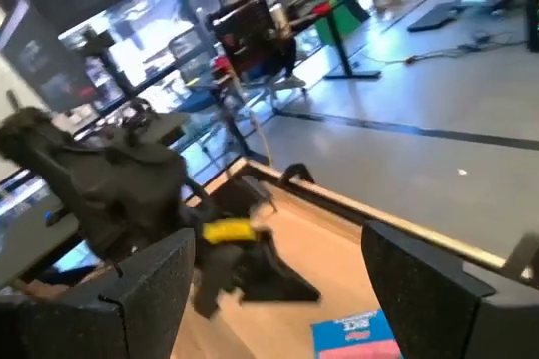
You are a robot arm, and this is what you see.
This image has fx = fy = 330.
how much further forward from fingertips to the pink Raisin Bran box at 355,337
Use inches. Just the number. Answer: 6.9
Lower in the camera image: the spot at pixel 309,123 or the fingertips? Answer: the fingertips
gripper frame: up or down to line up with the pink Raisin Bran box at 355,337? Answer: down
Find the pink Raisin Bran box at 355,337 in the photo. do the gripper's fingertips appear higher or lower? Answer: higher
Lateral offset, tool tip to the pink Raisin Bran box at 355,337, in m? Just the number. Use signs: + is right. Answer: +0.107
